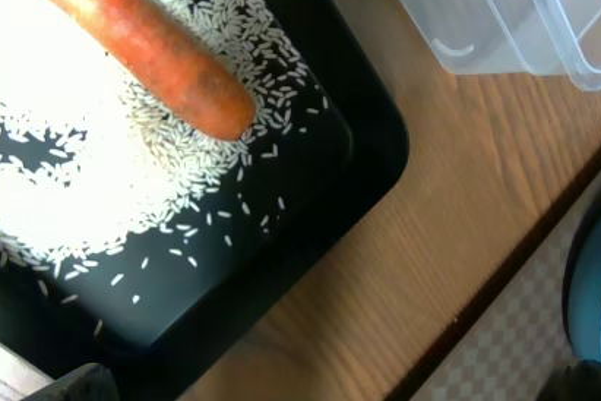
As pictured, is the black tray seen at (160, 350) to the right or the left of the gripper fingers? left
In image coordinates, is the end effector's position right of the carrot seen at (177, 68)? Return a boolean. true
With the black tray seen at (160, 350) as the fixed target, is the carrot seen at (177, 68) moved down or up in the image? down
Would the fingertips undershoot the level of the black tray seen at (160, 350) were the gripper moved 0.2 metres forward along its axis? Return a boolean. false
